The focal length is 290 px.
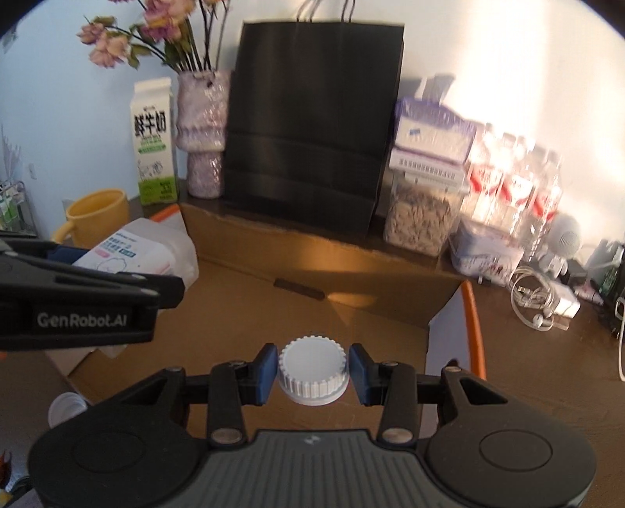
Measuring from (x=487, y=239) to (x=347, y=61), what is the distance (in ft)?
1.047

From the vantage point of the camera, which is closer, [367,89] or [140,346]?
[140,346]

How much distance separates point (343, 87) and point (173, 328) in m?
0.365

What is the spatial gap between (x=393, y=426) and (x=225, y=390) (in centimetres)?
4.7

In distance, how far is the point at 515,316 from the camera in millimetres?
329

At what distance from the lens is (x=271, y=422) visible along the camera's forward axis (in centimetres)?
20.0

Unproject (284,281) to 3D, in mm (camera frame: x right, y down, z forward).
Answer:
(-32, -1, 323)

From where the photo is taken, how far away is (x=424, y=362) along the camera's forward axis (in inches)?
10.15

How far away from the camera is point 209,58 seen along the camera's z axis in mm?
337

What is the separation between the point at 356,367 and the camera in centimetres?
11.7

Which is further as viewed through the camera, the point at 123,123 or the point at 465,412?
the point at 123,123

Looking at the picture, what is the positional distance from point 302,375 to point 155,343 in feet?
0.598

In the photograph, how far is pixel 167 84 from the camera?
369mm

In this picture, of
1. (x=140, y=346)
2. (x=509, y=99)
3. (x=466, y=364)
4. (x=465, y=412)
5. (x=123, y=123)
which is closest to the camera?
(x=465, y=412)

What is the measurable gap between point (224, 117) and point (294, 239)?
294 millimetres

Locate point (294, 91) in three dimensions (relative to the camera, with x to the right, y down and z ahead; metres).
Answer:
(-0.027, -0.278, 0.357)

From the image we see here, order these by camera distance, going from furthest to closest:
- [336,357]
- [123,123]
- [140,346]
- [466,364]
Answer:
[123,123] > [140,346] > [466,364] > [336,357]

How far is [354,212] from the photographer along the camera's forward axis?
1.392 ft

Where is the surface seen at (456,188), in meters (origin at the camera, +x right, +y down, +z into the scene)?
(0.188, -0.124, 0.337)

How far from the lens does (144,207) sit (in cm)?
46.0

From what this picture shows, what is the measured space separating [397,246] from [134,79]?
74.7 centimetres

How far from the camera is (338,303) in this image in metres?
0.310

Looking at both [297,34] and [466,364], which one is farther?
[297,34]
